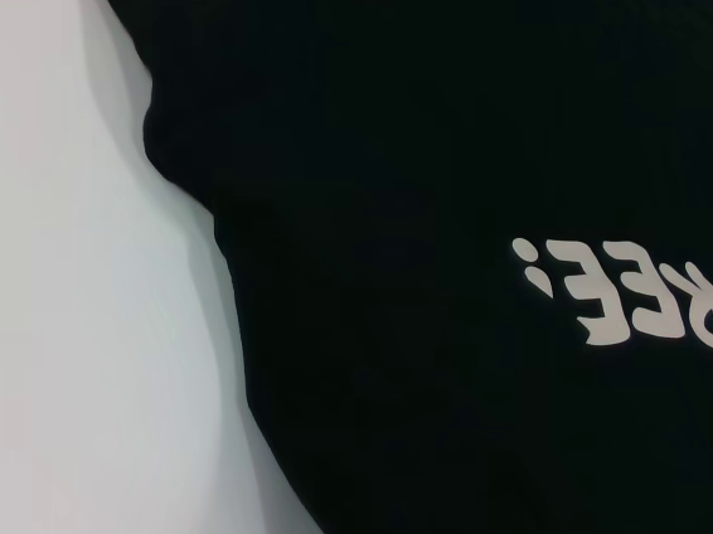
Check the photo: how much farther is the surface at 150,146 than the surface at 282,511? Tell me briefly.
My estimate is 4.4 centimeters.
So how far away from us is the surface at 238,121 in this picture? Tell me briefly.
Roughly 29.2 centimeters from the viewpoint.
What's the additional depth of the surface at 625,52 compared with the surface at 159,311? Tell me briefly.
Around 25.4 centimeters deeper.
Is it the case that the surface at 467,363 lies farther from the camera than the surface at 546,296? Write 1 for yes and 0 for no.
0
